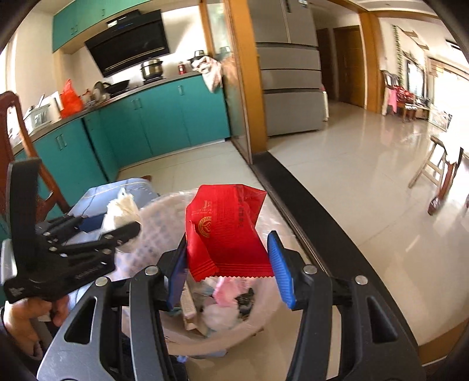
Q1. Turn the picture a quarter turn clockwise: would the red snack wrapper be above or below the paper ball?
A1. Below.

Q2. To set a block down between the paper ball and the red snack wrapper in the image, which side of the paper ball should it go on, right or left?
A2. Right.

Q3. Would the red snack wrapper need a longer hook than the paper ball to pull it in to the camera?
A3. No.

Q4. To centre the basket at pixel (152, 217) by extending the frame, which side should I extend, right or left?
A4. Left.

